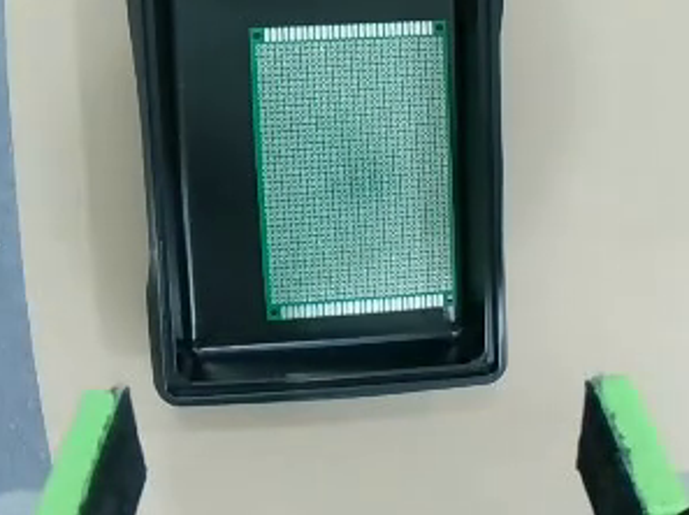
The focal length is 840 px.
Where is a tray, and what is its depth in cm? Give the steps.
Location: (209, 165)
Edges: (146, 155), (500, 141)
Apparent size = √((500 - 146)² + (155 - 141)²) = 354 px
Physical size ≈ 13.2 cm
Distance from the camera = focal length × physical size / apparent size = 840 × 13.2 / 354 = 31.3 cm
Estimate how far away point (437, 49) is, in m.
0.338
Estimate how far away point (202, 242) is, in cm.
33.3
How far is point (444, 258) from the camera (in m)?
0.346
